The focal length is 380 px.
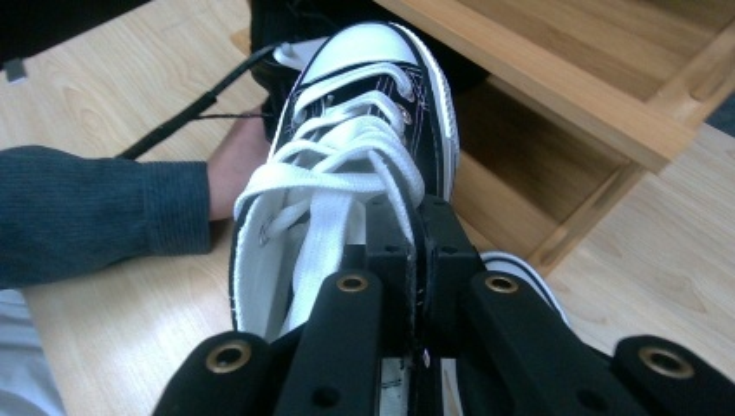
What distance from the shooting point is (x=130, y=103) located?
1.471 ft

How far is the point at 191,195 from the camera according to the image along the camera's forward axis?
0.961ft

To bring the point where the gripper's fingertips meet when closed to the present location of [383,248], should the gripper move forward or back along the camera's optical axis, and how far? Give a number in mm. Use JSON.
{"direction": "back", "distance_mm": 30}

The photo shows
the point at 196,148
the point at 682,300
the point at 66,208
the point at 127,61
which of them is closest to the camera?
the point at 66,208

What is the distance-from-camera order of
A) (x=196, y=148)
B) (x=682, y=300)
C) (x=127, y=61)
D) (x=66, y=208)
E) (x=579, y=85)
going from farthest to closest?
1. (x=127, y=61)
2. (x=196, y=148)
3. (x=682, y=300)
4. (x=66, y=208)
5. (x=579, y=85)

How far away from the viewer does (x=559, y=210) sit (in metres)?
0.335

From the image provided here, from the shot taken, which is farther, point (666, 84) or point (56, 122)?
point (56, 122)

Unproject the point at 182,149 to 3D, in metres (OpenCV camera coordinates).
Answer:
(-0.199, -0.062, 0.406)

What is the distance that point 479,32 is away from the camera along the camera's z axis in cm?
18.1

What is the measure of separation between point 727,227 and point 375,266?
393mm

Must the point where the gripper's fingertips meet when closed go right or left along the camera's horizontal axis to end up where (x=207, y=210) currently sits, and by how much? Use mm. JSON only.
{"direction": "left", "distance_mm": 136}

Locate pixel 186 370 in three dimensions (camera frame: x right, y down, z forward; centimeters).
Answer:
(-2.6, 2.4, 5.4)

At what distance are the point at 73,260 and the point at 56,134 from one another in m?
0.242

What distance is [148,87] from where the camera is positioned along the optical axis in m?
0.461

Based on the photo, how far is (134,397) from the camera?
0.283 meters

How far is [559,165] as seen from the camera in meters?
0.360

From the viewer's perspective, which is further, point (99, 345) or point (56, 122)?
point (56, 122)

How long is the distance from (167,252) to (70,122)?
258 mm

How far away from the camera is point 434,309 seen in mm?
81

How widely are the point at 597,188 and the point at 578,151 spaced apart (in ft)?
0.141

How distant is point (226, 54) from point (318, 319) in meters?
0.504

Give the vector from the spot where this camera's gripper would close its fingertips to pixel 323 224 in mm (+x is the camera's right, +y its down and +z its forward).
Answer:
(-23, -1, 8)

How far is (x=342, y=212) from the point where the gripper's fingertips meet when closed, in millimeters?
19

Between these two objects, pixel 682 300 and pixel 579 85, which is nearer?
pixel 579 85

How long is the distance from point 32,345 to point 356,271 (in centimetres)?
37.3

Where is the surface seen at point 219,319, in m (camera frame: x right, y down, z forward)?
(-0.122, 0.093, 0.310)

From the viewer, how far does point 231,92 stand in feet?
1.466
